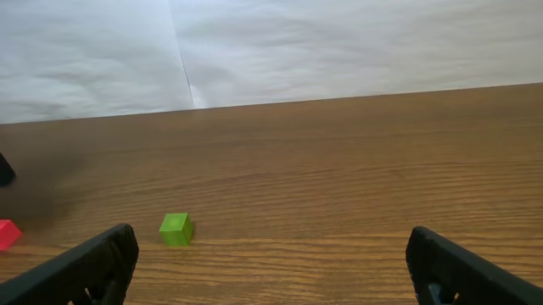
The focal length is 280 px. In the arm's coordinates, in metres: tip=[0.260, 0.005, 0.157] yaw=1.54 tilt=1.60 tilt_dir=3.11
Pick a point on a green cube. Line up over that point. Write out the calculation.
Green cube: at (176, 229)
Where the gripper would land: below the image
Offset right in the image ≈ -0.130 m
Offset up in the image ≈ 0.138 m
Image right, in the arm's axes = (cos(yaw), sin(yaw)) = (cos(1.54), sin(1.54)) = (0.031, 1.000)
Image up, in the arm's axes = (-sin(yaw), cos(yaw)) = (-1.000, 0.031)
Move = offset right × image right + offset up × image up = -0.130 × (0.031, 1.000) + 0.138 × (-1.000, 0.031) = (-0.142, -0.126) m
New position = tip + move = (0.260, 0.005) + (-0.142, -0.126) = (0.118, -0.121) m
Length of the move = √((-0.142)² + (-0.126)²) = 0.190 m
Lined up to begin with (within 0.02 m)? 0.190 ≥ 0.02, so no
